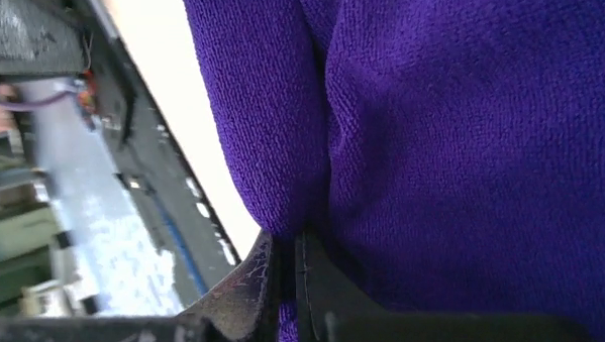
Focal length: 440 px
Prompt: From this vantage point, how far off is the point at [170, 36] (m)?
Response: 0.244

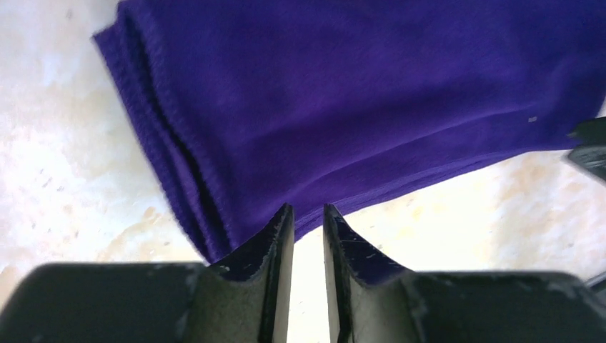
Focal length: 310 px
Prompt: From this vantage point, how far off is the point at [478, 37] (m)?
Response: 0.199

